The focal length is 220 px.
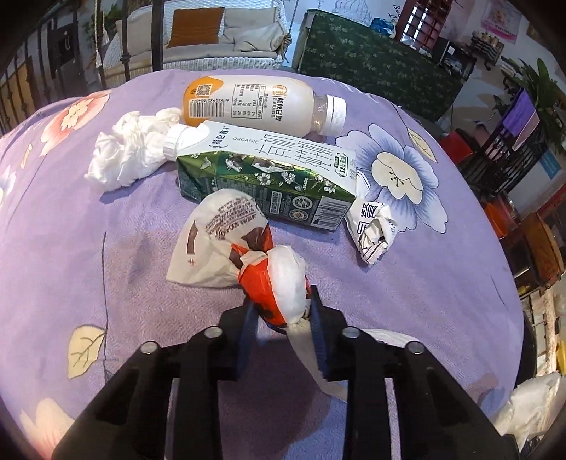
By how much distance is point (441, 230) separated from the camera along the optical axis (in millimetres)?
183

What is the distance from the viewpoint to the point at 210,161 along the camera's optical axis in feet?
0.382

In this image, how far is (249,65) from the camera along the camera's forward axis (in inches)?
34.07

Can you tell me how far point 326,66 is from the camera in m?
1.539

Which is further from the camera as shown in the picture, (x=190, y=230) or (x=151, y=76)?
(x=151, y=76)

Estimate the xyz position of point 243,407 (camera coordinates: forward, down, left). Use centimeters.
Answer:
(8.8, 9.0, 2.2)

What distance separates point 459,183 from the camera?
22.2 centimetres

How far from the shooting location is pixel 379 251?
0.481ft

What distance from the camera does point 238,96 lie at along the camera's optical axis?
138mm

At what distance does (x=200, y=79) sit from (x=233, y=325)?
0.187 m

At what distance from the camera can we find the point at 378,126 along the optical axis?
0.750 ft

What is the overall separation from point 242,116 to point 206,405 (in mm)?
170

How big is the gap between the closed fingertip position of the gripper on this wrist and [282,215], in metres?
0.050

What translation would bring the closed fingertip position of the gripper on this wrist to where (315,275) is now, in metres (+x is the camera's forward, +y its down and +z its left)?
(0.007, -0.010, -0.020)

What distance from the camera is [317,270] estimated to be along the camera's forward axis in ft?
0.460

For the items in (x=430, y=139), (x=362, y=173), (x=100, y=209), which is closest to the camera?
(x=100, y=209)

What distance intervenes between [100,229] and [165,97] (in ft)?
0.578

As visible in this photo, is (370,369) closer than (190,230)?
Yes

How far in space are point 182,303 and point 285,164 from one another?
98 millimetres

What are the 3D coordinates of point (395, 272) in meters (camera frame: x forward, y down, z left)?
(0.154, 0.027, -0.087)

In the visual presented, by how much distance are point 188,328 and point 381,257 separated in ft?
0.475

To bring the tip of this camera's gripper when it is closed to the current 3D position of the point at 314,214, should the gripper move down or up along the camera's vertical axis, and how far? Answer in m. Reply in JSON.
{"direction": "up", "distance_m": 0.050}

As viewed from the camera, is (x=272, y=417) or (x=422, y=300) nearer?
(x=272, y=417)

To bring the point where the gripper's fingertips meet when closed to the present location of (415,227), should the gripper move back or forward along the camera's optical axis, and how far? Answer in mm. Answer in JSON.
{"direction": "forward", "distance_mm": 50}

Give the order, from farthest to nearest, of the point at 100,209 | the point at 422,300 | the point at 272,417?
1. the point at 422,300
2. the point at 100,209
3. the point at 272,417

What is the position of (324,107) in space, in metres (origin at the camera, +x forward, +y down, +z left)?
(0.152, -0.107, -0.033)

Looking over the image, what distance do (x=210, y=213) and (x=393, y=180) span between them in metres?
0.181
